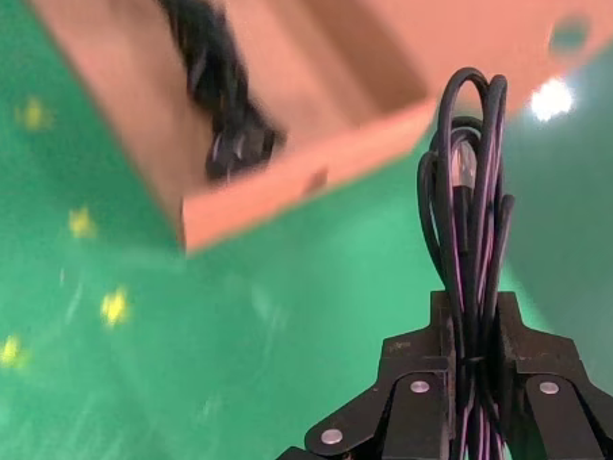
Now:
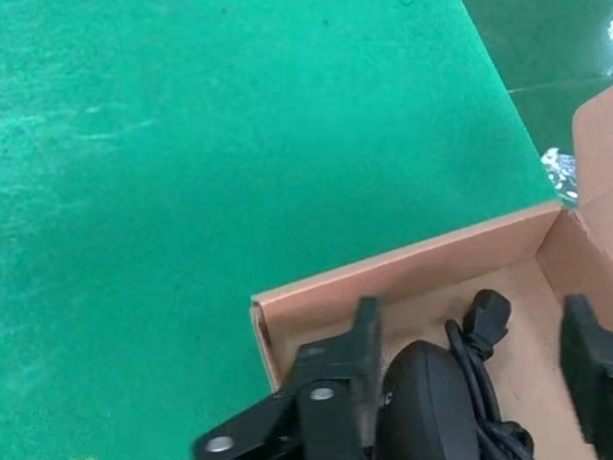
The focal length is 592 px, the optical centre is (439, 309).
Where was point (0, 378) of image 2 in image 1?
out of view
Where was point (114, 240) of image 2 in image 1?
out of view
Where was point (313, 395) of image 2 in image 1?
on the gripper
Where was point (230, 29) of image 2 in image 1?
out of view
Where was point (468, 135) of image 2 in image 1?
out of view
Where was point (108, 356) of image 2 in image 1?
out of view
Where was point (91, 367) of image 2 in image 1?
out of view
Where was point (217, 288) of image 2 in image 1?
out of view
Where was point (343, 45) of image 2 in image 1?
out of view
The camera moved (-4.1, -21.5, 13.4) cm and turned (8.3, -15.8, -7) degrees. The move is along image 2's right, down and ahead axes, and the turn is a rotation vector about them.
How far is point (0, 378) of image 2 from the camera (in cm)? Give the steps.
In image 1: out of view, so can't triangulate
Depth by eye ≈ 28.9 cm
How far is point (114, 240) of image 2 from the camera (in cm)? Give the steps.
In image 1: out of view, so can't triangulate
Depth by eye ≈ 33.2 cm
